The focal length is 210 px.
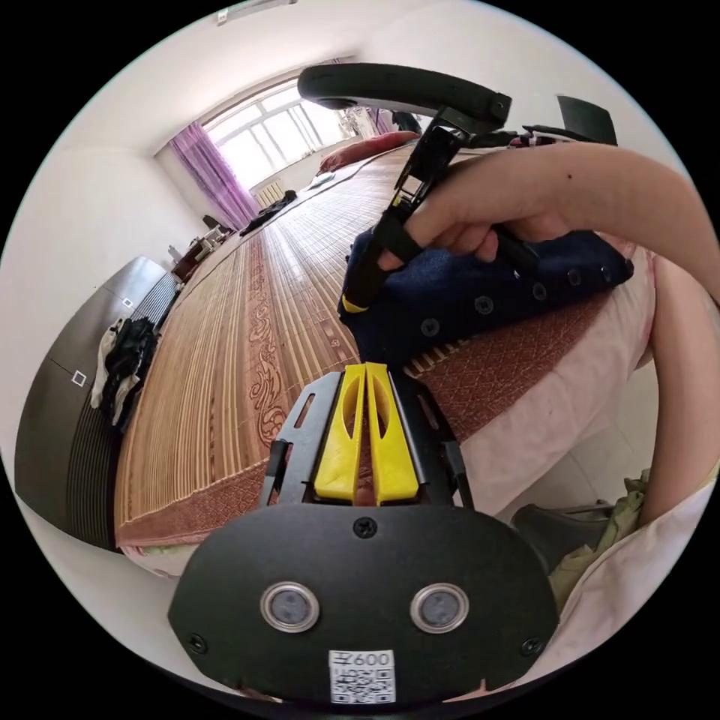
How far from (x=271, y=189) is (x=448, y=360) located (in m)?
5.040

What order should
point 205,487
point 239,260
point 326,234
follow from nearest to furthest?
point 205,487 → point 326,234 → point 239,260

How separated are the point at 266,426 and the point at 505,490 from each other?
27.6 cm

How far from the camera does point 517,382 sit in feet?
0.558

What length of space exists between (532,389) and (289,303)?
40.2 centimetres

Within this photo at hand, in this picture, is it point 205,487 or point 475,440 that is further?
point 205,487

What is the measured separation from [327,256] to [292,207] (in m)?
0.928

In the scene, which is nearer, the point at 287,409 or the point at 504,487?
the point at 504,487

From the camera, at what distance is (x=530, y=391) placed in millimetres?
163

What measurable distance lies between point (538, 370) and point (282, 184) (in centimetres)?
508.0

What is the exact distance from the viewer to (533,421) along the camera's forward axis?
0.511 ft

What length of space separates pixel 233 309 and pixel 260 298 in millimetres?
124

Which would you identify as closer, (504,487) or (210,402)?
(504,487)

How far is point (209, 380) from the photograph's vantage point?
0.375 m

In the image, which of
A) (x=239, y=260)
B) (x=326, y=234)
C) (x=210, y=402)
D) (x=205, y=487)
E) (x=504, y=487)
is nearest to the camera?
(x=504, y=487)

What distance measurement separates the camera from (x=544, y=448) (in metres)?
0.146

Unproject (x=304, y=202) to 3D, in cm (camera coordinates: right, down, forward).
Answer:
(-31.7, -89.7, 94.3)

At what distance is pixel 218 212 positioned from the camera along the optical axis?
3003 mm

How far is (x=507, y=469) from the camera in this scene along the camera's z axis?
5.96 inches

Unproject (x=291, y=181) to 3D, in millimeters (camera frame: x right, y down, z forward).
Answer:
(-1442, -3742, 3189)

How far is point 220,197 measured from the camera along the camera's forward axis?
2.771 m

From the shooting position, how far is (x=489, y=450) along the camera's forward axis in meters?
0.160

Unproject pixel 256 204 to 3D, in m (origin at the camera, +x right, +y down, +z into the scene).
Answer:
(-2.111, -3.225, 3.201)
